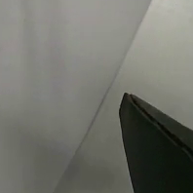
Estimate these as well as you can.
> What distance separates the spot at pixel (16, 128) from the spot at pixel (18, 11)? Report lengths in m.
Somewhere around 0.083 m.
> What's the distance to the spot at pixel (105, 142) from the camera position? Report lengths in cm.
It's about 26.8 cm away.
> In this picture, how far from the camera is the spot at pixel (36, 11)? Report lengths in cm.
25.5 cm, roughly.
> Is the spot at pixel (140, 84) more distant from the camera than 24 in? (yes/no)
No.
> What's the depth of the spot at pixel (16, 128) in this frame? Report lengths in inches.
10.7 in.
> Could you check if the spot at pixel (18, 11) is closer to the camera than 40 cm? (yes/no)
Yes.
